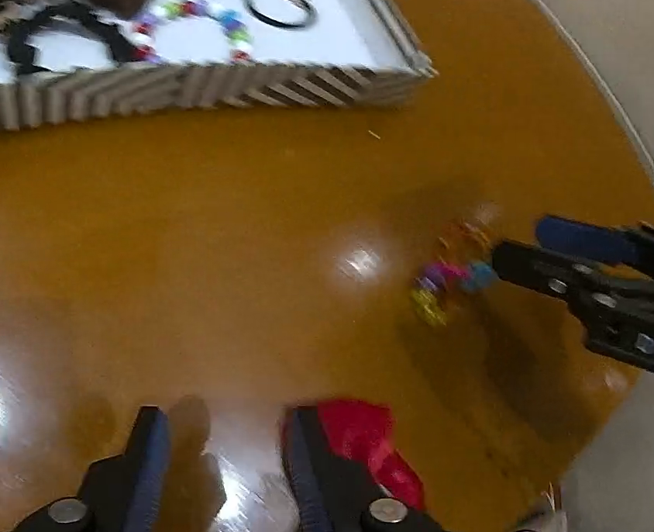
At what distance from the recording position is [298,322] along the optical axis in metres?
0.207

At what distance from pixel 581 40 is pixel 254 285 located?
57.5 cm

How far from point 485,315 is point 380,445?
109mm

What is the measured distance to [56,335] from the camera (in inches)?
6.23

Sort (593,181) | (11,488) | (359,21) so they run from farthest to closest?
(593,181) > (359,21) > (11,488)

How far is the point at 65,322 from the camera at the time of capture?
161 millimetres

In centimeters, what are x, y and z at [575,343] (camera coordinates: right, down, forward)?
(17.5, 4.9, 29.6)

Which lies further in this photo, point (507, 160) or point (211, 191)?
point (507, 160)

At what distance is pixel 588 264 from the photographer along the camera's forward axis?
0.592ft

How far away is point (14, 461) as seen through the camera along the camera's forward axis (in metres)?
0.134

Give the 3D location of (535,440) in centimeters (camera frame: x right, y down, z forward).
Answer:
(12.8, 9.8, 25.1)

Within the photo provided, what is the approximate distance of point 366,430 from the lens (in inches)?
7.46

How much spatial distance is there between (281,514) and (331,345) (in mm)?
77

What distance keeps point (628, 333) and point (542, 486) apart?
14.3 cm

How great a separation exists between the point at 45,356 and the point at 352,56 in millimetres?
251

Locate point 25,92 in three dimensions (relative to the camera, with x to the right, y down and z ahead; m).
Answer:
(-0.116, -0.073, 0.153)

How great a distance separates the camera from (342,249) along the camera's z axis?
0.758ft

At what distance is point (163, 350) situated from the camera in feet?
0.577

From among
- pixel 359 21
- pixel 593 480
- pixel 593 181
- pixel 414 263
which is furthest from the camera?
pixel 593 480

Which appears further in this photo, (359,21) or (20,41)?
(359,21)

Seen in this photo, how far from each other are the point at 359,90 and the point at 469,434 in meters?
0.191

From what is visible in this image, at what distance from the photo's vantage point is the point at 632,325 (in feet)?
0.482

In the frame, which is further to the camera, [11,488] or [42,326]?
[42,326]
